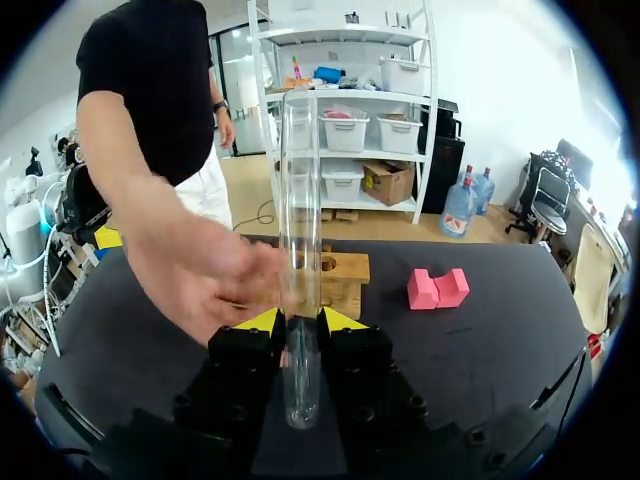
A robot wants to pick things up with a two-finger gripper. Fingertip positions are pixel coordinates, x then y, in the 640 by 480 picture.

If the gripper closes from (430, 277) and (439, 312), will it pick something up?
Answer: Yes

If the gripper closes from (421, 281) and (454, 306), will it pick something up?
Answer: No

